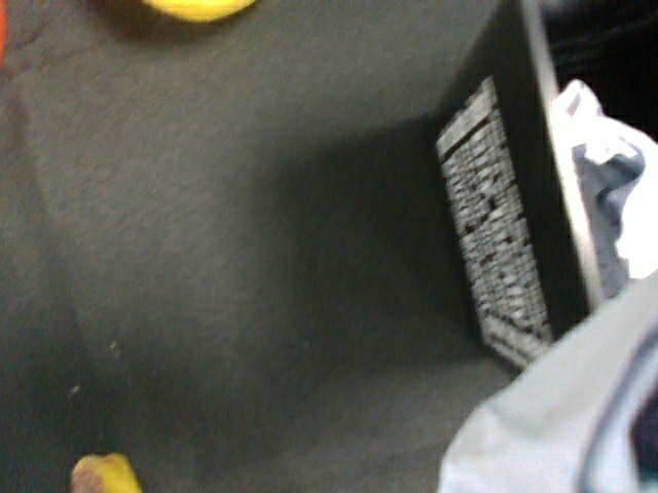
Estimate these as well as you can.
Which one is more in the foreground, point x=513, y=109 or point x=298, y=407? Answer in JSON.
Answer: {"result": "point x=513, y=109"}
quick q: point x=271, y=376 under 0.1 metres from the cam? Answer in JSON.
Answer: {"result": false}
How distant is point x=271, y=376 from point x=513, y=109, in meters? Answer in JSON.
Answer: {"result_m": 0.146}
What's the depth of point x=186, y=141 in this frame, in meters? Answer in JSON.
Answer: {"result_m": 0.236}
